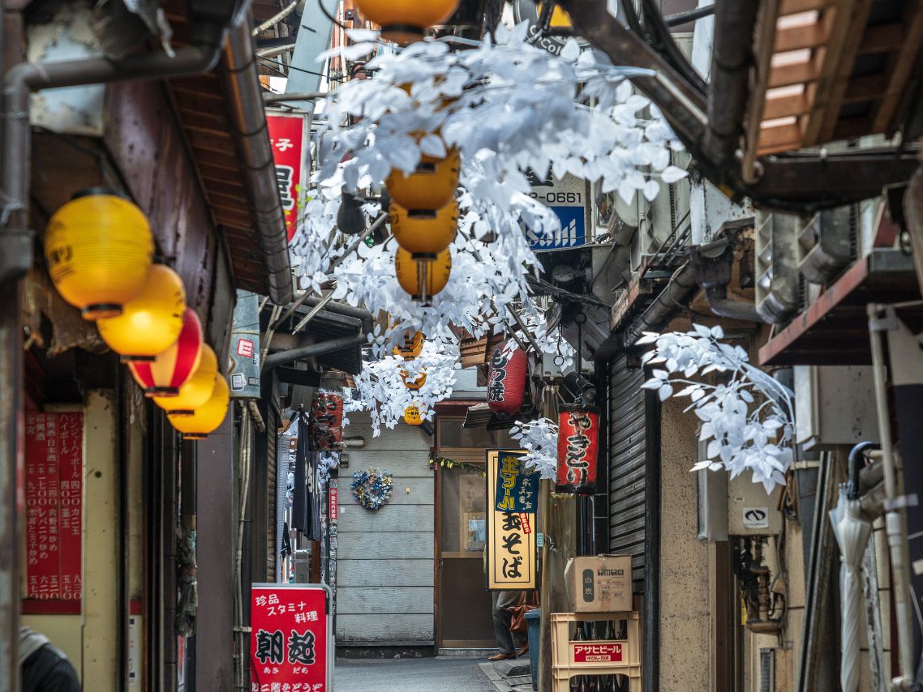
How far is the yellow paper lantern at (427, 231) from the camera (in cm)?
763.3
